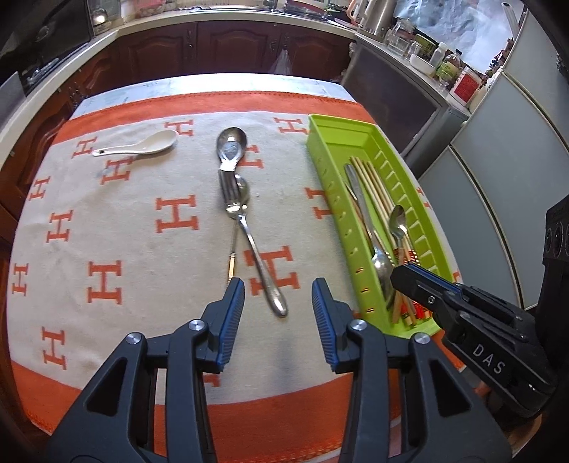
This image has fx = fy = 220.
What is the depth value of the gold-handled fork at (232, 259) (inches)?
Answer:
8.0 inches.
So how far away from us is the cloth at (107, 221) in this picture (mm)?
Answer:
Roughly 191 millimetres.
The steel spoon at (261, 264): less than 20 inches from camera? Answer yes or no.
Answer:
Yes.
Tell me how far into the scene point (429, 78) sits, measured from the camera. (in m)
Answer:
0.554 metres.
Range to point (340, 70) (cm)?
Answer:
The camera is 90.4 centimetres from point (340, 70).
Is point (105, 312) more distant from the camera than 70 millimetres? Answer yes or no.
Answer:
Yes.
